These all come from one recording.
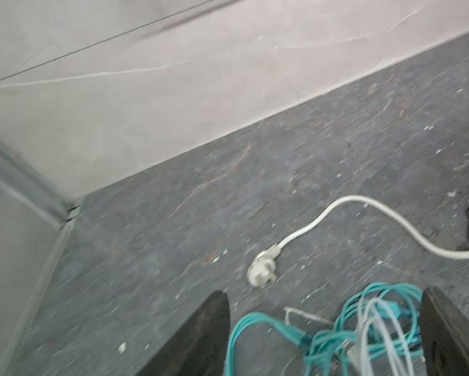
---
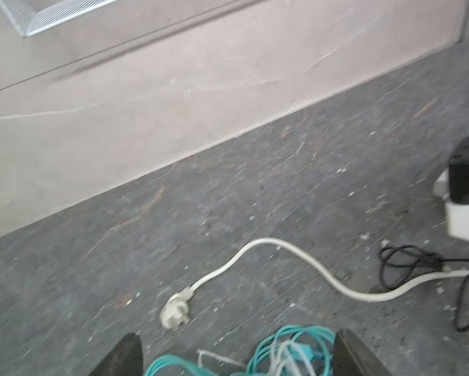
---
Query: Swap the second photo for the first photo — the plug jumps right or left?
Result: right
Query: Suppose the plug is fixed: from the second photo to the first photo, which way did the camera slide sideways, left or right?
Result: left
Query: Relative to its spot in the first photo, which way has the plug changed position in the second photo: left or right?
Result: left
